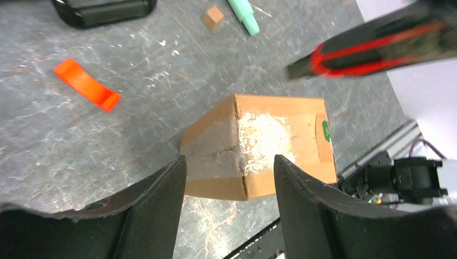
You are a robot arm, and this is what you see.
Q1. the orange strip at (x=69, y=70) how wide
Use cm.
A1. I'd estimate 2.6 centimeters.

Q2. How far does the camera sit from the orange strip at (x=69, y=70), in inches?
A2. Roughly 11.5 inches from the viewpoint.

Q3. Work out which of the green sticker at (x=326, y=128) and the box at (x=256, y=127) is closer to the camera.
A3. The nearer one is the box.

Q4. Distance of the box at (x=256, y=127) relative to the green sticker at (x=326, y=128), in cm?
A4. 9.3 centimeters

